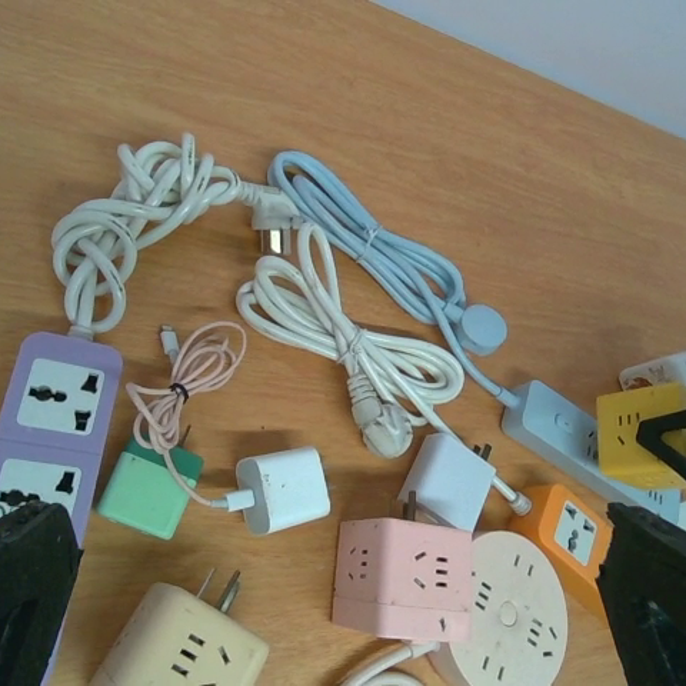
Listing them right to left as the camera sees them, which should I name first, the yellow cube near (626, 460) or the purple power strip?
The yellow cube

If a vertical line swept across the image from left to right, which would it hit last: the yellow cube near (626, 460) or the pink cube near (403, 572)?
The yellow cube

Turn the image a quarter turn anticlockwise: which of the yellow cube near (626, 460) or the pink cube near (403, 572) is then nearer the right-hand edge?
The pink cube

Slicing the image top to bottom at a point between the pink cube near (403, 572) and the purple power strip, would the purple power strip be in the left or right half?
Left

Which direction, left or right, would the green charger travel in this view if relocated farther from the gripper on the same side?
Left

